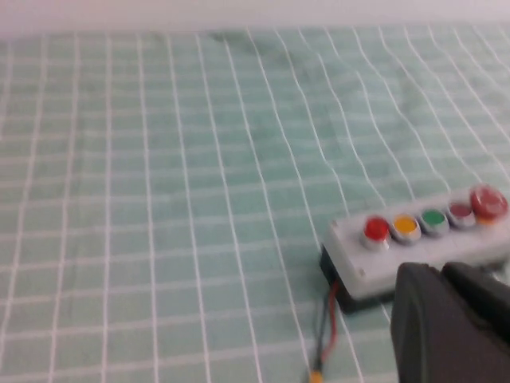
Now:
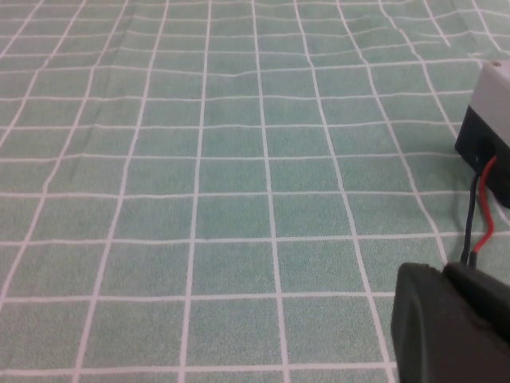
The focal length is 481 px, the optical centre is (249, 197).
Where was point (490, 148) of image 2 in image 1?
[334, 275]
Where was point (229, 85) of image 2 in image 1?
[167, 209]
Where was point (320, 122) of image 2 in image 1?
[233, 243]
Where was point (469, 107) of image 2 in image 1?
[322, 242]
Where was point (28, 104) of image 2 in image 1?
[20, 239]
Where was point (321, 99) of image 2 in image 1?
[233, 220]
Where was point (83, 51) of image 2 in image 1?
[51, 178]
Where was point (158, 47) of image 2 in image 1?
[111, 170]
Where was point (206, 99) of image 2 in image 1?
[152, 225]
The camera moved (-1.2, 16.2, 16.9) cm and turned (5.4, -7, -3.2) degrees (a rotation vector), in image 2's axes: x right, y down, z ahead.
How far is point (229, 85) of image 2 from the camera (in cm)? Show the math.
In image 1: (167, 209)
Lens distortion: small
Corrected for the turn = (167, 209) rotated by (-5.4, 7, 3.2) degrees = (224, 251)
Parallax in y = 251 − 85 = 166 px
Pixels from centre = 251 − 197 = 54 px
Depth = (focal length × move down − pixels from centre × move ahead) / parallax = (481 × 16.2 − 54 × 16.9) / 166 = (7792.2 − 912.6) / 166 = 6879.6 / 166 = 41.4 cm
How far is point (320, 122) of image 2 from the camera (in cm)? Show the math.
In image 1: (233, 243)
Lens distortion: small
Corrected for the turn = (233, 243) rotated by (-5.4, 7, 3.2) degrees = (288, 290)
Parallax in y = 290 − 122 = 168 px
Pixels from centre = 290 − 197 = 93 px
Depth = (focal length × move down − pixels from centre × move ahead) / parallax = (481 × 16.2 − 93 × 16.9) / 168 = (7792.2 − 1571.7) / 168 = 6220.5 / 168 = 37.0 cm
